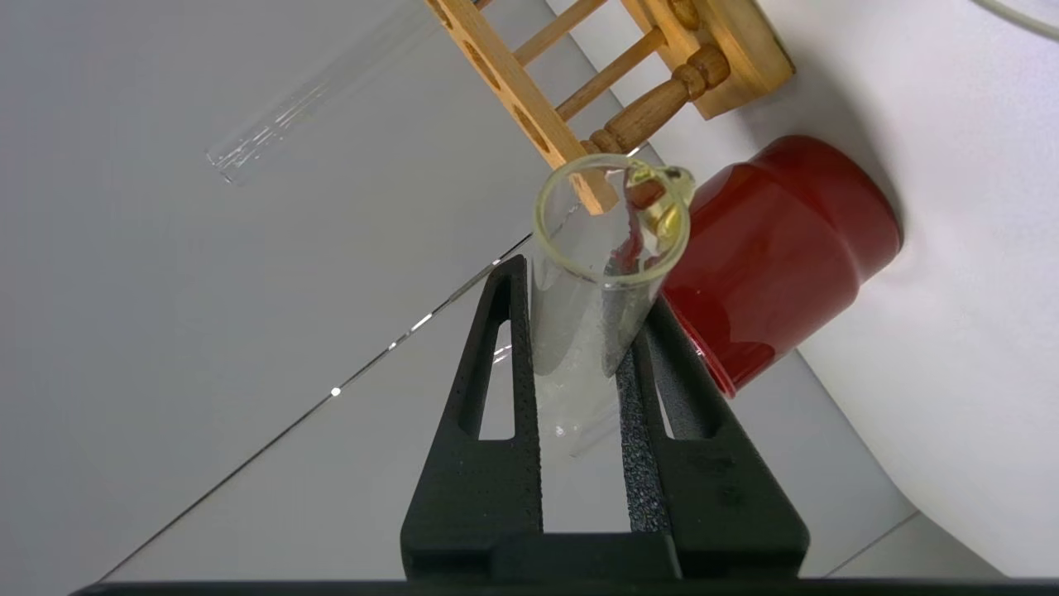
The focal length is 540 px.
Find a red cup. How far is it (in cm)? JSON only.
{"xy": [796, 233], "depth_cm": 20.0}
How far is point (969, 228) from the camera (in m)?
0.17
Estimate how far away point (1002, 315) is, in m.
0.19
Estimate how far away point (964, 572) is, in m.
0.49
